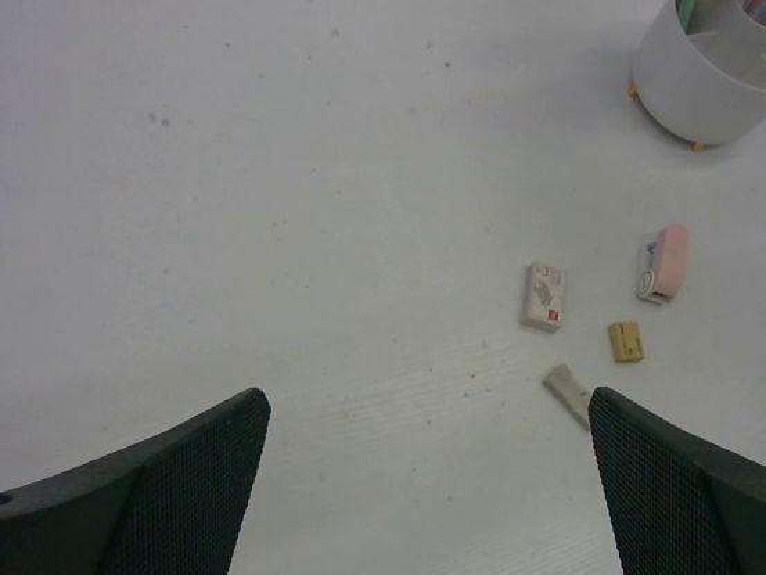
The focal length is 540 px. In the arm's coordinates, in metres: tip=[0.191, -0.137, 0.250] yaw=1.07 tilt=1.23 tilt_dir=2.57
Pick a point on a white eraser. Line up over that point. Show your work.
White eraser: pixel (546, 280)
Going straight down, the gripper lands at: (362, 503)
Offset right in the picture ≈ 0.139 m
Offset up in the picture ≈ 0.177 m
Picture right, in the arm's axes = (cos(yaw), sin(yaw)) = (cos(1.07), sin(1.07)) = (0.480, 0.877)
Picture up, in the arm's axes = (-sin(yaw), cos(yaw)) = (-0.877, 0.480)
Move = offset right × picture right + offset up × picture up = 0.139 × (0.480, 0.877) + 0.177 × (-0.877, 0.480) = (-0.089, 0.207) m
Goal = tip + move = (0.191, -0.137) + (-0.089, 0.207) = (0.102, 0.070) m
Length of the move = √((-0.089)² + 0.207²) = 0.225 m
Lined up already (within 0.02 m)? 0.225 ≥ 0.02, so no
